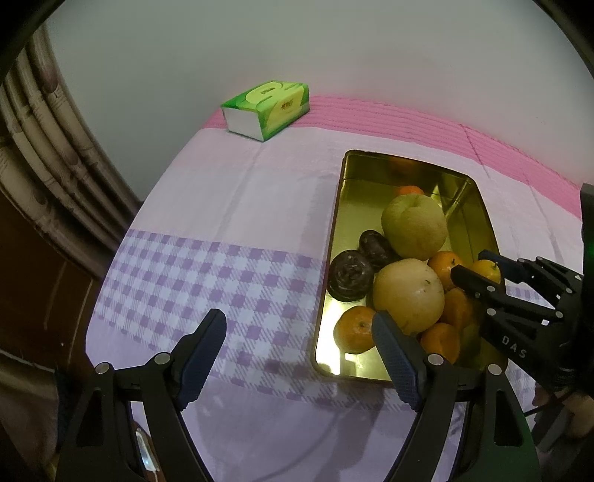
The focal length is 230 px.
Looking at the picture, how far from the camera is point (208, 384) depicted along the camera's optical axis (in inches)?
6.88

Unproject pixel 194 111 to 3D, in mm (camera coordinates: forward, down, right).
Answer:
(487, -379, -280)

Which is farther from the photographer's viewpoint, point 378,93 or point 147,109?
point 147,109

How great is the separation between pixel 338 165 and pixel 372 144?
8.6 cm

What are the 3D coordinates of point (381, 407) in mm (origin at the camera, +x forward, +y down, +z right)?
(157, 136, 72)

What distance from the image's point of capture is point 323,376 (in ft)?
0.575

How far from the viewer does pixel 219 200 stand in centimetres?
28.1

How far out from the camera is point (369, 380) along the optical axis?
0.131m

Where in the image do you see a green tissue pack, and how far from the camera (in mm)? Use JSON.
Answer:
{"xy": [267, 109], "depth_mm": 299}

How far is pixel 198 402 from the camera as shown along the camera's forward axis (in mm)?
166

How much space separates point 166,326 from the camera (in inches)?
8.03

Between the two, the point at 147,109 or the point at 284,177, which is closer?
the point at 284,177

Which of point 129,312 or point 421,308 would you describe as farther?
point 129,312

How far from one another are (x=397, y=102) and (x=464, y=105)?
0.162 meters

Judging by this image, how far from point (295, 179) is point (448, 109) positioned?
0.406 m

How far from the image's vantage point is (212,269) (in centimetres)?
23.2

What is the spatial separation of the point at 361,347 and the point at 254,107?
0.342m

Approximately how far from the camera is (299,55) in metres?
0.338

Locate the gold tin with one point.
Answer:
(333, 237)
